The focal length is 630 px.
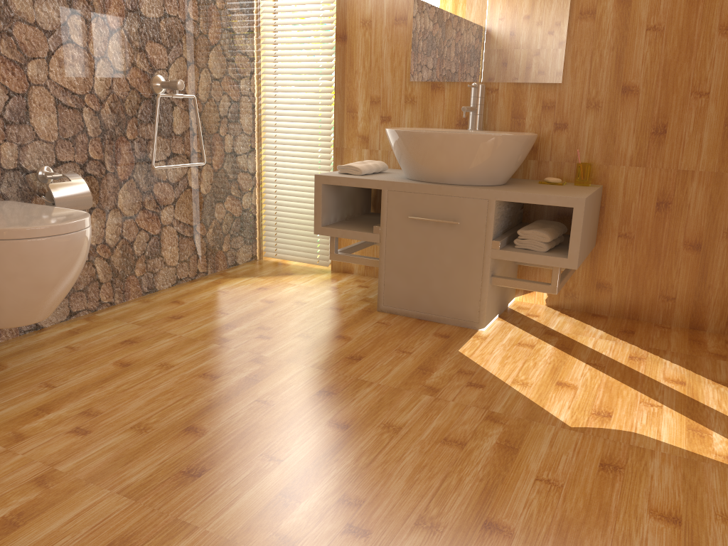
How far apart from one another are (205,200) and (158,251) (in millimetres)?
383

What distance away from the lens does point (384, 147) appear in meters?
3.11

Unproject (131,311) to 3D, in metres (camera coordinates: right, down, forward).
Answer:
(-0.98, 0.16, 2.66)

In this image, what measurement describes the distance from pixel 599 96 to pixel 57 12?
83.3 inches

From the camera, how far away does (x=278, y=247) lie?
353 centimetres

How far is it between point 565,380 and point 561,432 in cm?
37

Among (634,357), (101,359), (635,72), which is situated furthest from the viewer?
(635,72)

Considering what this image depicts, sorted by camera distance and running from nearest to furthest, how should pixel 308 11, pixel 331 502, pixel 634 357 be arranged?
1. pixel 331 502
2. pixel 634 357
3. pixel 308 11

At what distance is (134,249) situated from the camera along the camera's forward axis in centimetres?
273

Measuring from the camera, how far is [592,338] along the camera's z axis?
2.51 m

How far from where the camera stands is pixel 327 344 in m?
2.35

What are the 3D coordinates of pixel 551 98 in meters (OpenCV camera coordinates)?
(0.81, -0.75, 2.71)

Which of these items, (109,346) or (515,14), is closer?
(109,346)

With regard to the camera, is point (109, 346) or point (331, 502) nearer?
point (331, 502)

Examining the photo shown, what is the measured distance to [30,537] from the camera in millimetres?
1272

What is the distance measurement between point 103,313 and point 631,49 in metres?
2.41

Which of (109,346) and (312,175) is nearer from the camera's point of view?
(109,346)

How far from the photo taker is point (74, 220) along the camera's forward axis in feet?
6.09

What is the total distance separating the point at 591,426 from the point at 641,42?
5.26ft

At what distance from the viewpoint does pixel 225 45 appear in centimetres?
307

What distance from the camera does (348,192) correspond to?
2979 mm

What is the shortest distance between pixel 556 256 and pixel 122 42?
1.90 m

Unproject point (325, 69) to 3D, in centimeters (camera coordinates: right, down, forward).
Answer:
(-20, -103, 320)
